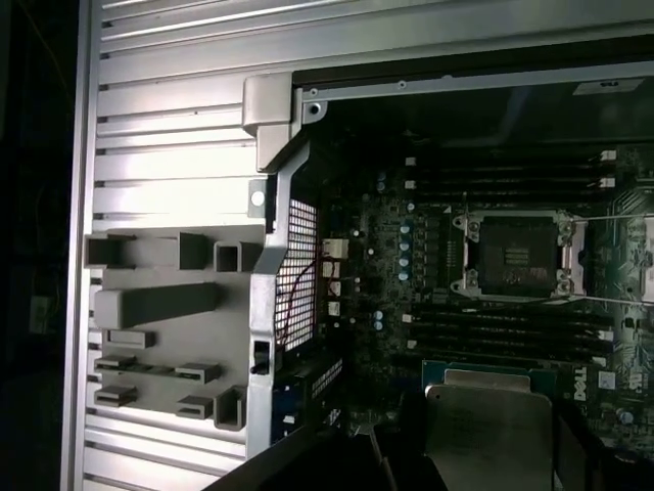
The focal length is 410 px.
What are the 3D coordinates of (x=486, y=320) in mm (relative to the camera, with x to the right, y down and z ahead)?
(127, 53, 317)

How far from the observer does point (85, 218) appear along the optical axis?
0.448 m

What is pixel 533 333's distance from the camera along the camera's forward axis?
0.305 meters

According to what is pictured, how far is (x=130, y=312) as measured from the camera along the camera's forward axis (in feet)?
0.942

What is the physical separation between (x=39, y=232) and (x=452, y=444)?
1.791 m

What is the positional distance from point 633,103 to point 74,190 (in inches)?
19.99

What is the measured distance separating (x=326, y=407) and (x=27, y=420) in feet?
5.459

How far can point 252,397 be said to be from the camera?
8.93 inches

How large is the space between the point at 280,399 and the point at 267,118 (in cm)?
16.0

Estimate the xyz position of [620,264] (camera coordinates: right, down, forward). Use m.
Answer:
(0.209, 0.008, 0.284)

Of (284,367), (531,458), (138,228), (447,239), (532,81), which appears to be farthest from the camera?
(138,228)

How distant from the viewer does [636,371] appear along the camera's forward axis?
279mm

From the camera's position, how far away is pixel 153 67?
437 mm

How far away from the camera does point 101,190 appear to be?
0.448 metres

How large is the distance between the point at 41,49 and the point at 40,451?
4.906 feet

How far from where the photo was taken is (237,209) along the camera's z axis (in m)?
0.402

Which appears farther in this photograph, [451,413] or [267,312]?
[267,312]

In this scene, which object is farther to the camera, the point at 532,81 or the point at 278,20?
the point at 278,20

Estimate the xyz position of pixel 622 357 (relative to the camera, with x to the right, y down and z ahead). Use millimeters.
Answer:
(210, 73, 282)

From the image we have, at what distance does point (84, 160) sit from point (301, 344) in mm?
348

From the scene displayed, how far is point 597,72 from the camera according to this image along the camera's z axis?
0.597 ft

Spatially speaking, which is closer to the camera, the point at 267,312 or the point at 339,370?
the point at 267,312

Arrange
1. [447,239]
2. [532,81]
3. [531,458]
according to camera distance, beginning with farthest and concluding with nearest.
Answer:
[447,239] → [532,81] → [531,458]
